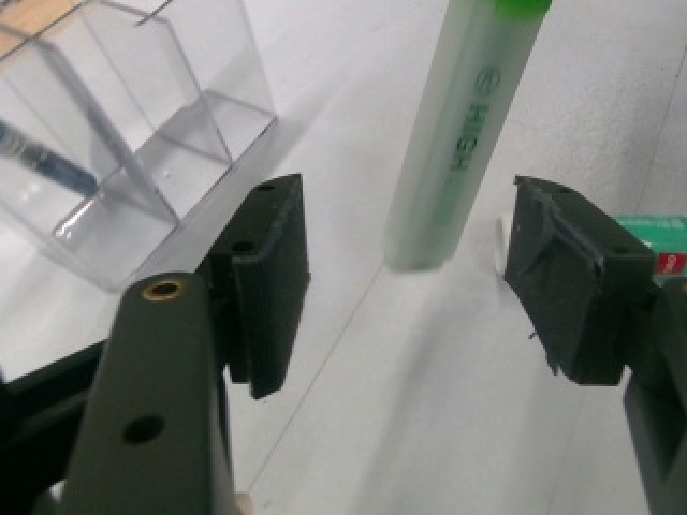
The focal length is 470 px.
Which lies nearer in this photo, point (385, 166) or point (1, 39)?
point (1, 39)

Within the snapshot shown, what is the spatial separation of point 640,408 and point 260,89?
219mm

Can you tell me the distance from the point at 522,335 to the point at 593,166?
99 mm

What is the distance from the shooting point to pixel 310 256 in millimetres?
210

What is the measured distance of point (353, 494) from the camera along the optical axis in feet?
0.51

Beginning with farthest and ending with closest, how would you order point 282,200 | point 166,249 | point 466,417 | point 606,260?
1. point 166,249
2. point 466,417
3. point 282,200
4. point 606,260

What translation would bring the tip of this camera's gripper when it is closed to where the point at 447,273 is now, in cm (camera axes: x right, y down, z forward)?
(3.2, 1.1, 9.0)

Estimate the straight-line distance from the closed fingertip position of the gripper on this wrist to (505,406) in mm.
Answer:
94

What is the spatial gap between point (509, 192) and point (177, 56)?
0.505 ft

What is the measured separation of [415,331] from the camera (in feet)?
0.60

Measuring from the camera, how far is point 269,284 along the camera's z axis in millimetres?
84

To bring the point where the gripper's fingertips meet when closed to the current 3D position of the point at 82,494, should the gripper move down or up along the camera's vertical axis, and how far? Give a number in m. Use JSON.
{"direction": "down", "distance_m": 0.028}

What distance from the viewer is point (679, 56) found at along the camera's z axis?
0.25 meters

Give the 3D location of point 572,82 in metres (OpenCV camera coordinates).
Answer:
(0.128, -0.098, 0.250)

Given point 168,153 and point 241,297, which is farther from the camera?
point 168,153

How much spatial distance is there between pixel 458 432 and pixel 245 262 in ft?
0.38

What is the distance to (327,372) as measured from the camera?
0.593ft

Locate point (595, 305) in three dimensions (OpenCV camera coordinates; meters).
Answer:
(0.046, 0.009, 0.081)

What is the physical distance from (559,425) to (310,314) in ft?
0.34

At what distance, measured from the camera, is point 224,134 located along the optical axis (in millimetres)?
228

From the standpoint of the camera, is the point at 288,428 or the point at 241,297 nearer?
the point at 241,297

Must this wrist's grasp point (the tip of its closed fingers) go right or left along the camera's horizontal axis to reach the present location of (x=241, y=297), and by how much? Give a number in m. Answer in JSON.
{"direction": "left", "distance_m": 0.031}

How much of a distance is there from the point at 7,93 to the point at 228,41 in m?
0.09

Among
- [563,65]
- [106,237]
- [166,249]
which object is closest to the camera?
[106,237]

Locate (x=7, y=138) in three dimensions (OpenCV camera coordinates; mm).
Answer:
(-102, -36, 149)

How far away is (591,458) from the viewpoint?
152 mm

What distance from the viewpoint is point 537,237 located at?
0.10 meters
